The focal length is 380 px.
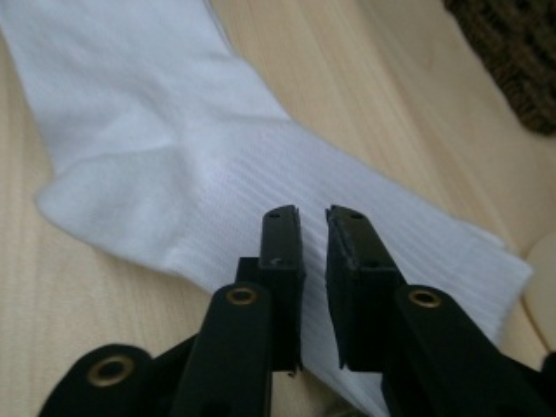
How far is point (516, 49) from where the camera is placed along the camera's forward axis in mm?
164

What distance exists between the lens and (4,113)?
148mm

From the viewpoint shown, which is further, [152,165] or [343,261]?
[152,165]

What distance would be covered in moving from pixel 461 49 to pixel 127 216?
175mm

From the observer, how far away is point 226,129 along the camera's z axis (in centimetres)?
14.0

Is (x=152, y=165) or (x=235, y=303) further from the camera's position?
(x=152, y=165)

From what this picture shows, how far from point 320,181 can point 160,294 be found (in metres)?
0.067

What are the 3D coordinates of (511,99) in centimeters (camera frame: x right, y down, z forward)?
(10.6, -5.0, 17.2)

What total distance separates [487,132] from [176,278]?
0.146 m

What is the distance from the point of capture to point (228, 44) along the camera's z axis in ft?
0.556

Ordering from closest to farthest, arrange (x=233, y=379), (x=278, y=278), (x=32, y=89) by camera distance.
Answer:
(x=233, y=379), (x=278, y=278), (x=32, y=89)

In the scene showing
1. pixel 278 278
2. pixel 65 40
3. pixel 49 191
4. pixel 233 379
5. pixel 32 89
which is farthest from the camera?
pixel 65 40

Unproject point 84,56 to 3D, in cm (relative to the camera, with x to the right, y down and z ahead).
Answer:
(-8.0, -6.3, 15.5)

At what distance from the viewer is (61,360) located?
0.376ft

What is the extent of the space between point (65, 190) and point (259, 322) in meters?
0.086

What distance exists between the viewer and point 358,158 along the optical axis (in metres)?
0.153

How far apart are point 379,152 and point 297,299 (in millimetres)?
100

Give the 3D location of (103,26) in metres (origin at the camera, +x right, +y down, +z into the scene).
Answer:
(-0.076, -0.079, 0.163)

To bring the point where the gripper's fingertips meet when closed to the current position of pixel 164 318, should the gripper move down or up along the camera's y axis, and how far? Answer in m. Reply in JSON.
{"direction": "down", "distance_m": 0.029}

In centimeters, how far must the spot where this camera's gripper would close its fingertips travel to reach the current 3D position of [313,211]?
1.9

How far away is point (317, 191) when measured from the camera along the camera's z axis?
0.445 feet

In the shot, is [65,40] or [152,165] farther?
[65,40]

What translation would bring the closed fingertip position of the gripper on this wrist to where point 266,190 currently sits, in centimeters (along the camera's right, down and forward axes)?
(-1.2, -1.3, 1.9)

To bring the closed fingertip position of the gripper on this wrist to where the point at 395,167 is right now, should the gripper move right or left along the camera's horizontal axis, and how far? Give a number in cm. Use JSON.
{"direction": "right", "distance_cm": 4.0}

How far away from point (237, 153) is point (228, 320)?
0.082 metres

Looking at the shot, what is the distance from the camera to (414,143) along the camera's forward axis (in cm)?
16.1

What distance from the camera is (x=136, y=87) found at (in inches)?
5.84
